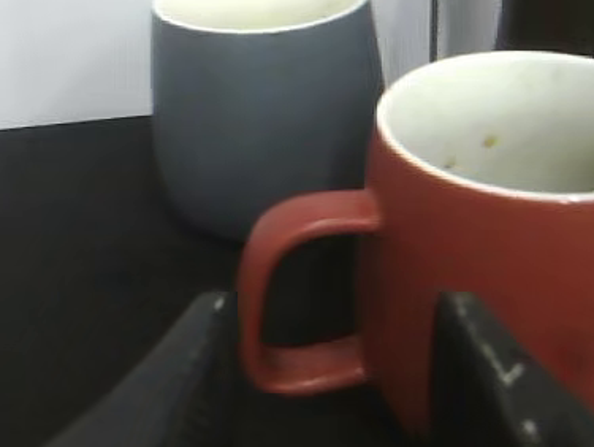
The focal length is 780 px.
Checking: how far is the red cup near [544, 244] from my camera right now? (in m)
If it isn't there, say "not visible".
0.16 metres
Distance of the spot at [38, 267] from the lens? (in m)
0.28 metres
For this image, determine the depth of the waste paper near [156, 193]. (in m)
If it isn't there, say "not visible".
not visible
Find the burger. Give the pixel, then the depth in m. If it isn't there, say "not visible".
not visible
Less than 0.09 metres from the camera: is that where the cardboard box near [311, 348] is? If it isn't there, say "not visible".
not visible
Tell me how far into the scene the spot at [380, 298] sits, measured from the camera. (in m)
0.19 metres
